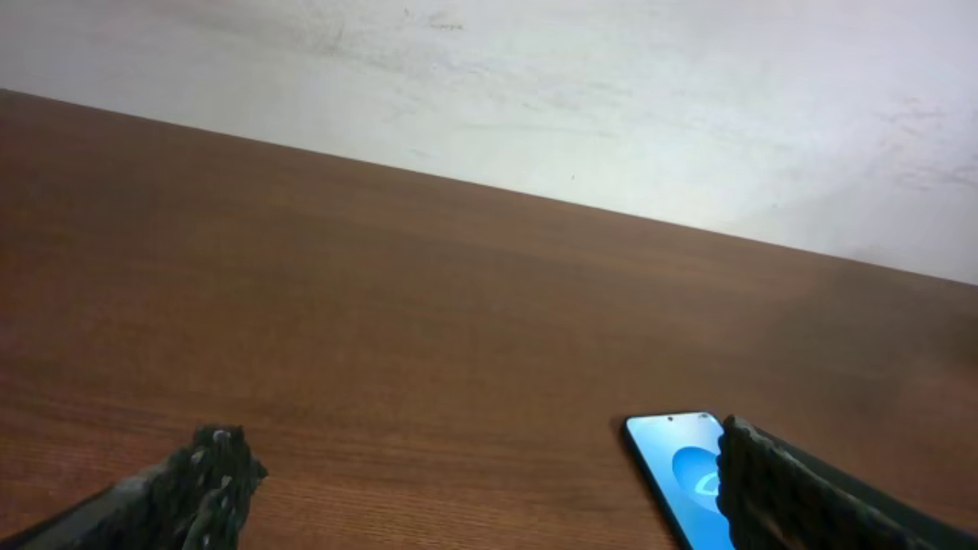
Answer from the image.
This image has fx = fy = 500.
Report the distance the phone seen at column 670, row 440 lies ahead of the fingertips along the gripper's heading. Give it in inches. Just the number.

6.8

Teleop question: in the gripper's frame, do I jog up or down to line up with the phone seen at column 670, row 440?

down

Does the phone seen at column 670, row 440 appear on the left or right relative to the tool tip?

right

